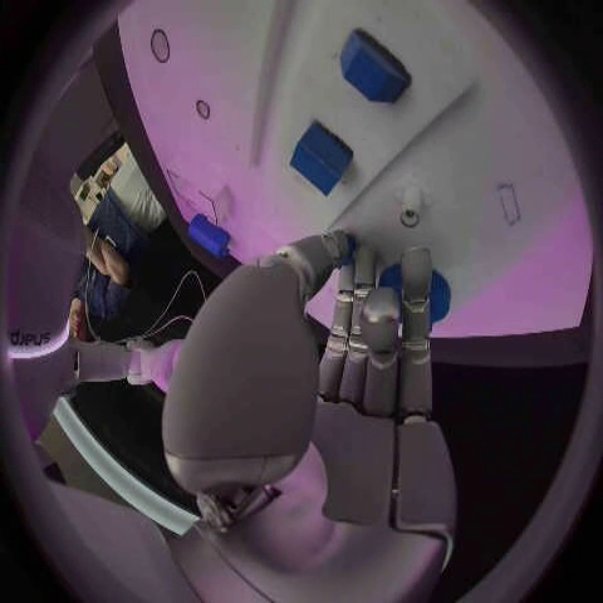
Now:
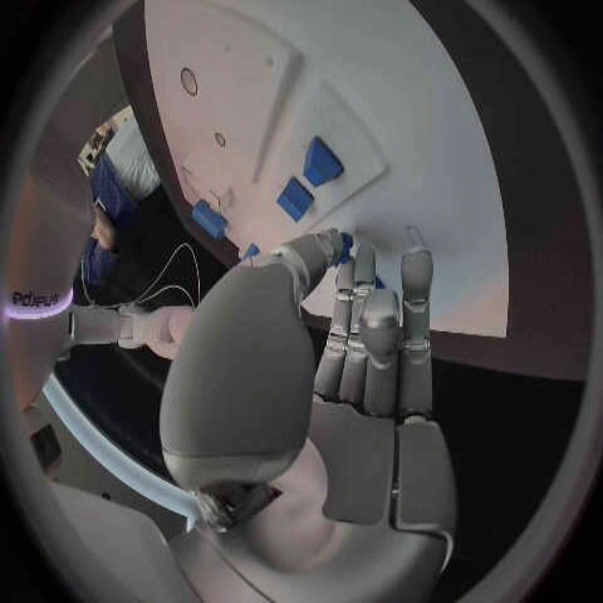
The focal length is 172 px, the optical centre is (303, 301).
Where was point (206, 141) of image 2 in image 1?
[189, 121]
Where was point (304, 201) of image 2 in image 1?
[338, 158]
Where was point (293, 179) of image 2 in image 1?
[316, 124]
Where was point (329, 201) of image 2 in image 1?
[380, 152]
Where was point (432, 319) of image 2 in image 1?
[505, 325]
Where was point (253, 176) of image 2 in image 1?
[251, 150]
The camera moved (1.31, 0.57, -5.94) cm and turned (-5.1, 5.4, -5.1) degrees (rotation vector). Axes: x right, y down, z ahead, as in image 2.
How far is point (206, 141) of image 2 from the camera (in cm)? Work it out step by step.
In image 1: (189, 121)
Lens distortion: too large to triangulate
Depth by eye ≈ 12.5 cm
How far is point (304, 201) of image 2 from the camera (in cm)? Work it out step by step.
In image 1: (338, 158)
Lens distortion: too large to triangulate
Depth by eye ≈ 11.7 cm
